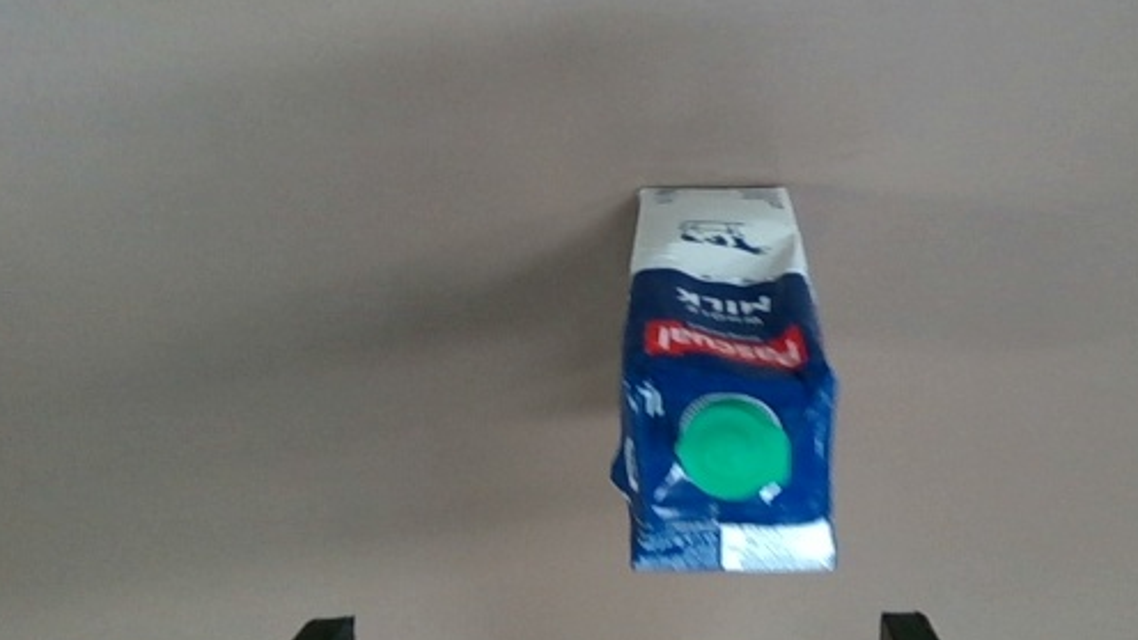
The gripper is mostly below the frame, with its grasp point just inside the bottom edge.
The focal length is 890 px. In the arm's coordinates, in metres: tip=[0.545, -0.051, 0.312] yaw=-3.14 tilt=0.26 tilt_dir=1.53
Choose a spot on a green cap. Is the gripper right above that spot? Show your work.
Green cap: at (730, 446)
Spot straight below the gripper: (647, 291)
Offset right in the picture: about 0.027 m
Offset up in the picture: about -0.026 m
Picture right, in the arm's axes = (cos(yaw), sin(yaw)) = (cos(-3.14), sin(-3.14)) = (-1.000, -0.002)
Picture up, in the arm's axes = (-sin(yaw), cos(yaw)) = (0.002, -1.000)
Move = offset right * picture right + offset up * picture up = 0.027 * (-1.000, -0.002) + (-0.026) * (0.002, -1.000) = (-0.027, 0.026) m
New position = tip + move = (0.545, -0.051) + (-0.027, 0.026) = (0.518, -0.025) m
Length of the move = sqrt((-0.027)^2 + 0.026^2) = 0.037 m
Lined up (within 0.02 m)? 0.037 >= 0.02, so no
